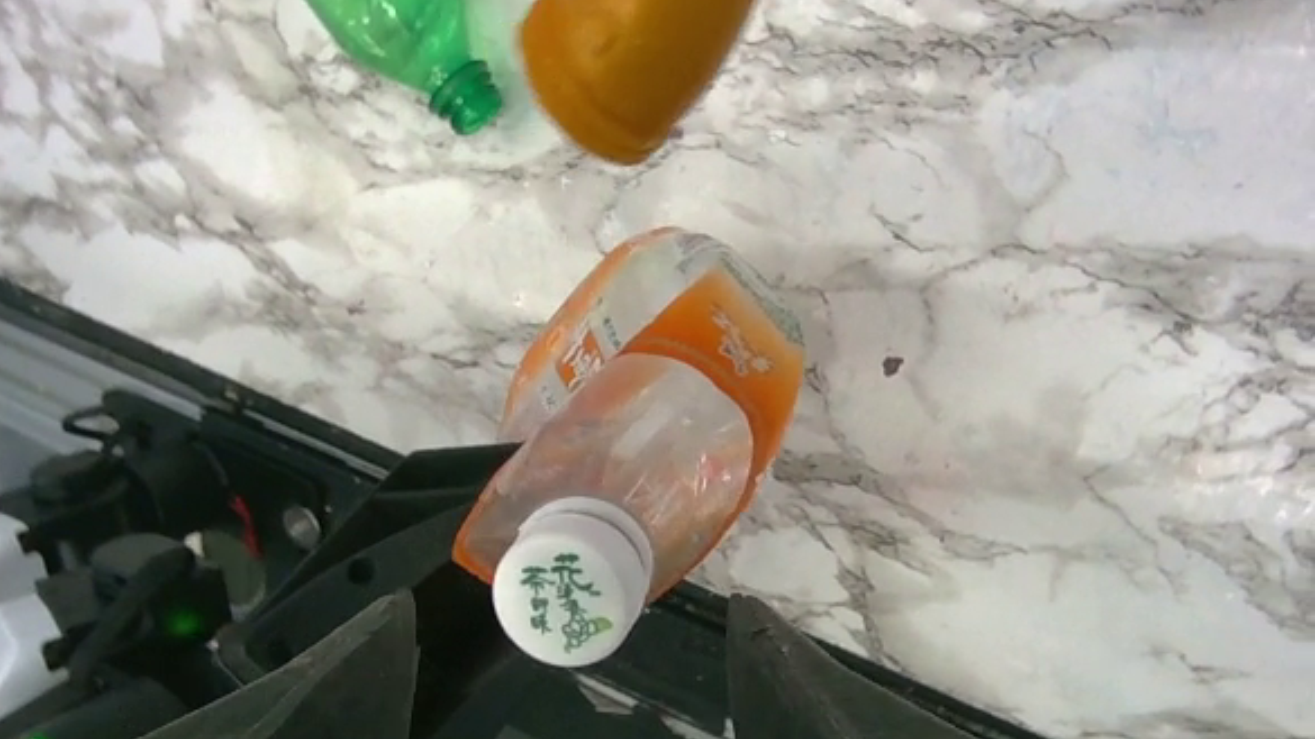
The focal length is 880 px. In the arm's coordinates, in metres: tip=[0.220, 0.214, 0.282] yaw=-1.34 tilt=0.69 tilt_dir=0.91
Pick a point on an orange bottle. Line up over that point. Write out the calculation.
Orange bottle: pixel (653, 394)
Spot straight below the gripper: (726, 480)
Gap right in the image: about -0.018 m
Gap up in the image: about 0.021 m
Image right, in the arm's axes = (cos(yaw), sin(yaw)) = (cos(-1.34), sin(-1.34)) = (0.229, -0.973)
Image up, in the arm's axes = (-sin(yaw), cos(yaw)) = (0.973, 0.229)
Move = gap right * image right + gap up * image up = -0.018 * (0.229, -0.973) + 0.021 * (0.973, 0.229) = (0.016, 0.022) m
New position = tip + move = (0.220, 0.214) + (0.016, 0.022) = (0.236, 0.236) m
Distance to move = sqrt(0.016^2 + 0.022^2) = 0.027 m
Lined up before the move (within 0.02 m)? 0.027 >= 0.02, so no
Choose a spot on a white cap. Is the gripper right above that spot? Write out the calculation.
White cap: pixel (574, 578)
Spot straight below the gripper: (726, 480)
Gap right in the image: about -0.011 m
Gap up in the image: about -0.004 m
Image right, in the arm's axes = (cos(yaw), sin(yaw)) = (cos(-1.34), sin(-1.34)) = (0.229, -0.973)
Image up, in the arm's axes = (-sin(yaw), cos(yaw)) = (0.973, 0.229)
Move = gap right * image right + gap up * image up = -0.011 * (0.229, -0.973) + (-0.004) * (0.973, 0.229) = (-0.006, 0.010) m
New position = tip + move = (0.220, 0.214) + (-0.006, 0.010) = (0.214, 0.224) m
Distance to move = sqrt((-0.006)^2 + 0.010^2) = 0.012 m
Lined up (within 0.02 m)? 0.012 < 0.02, so yes
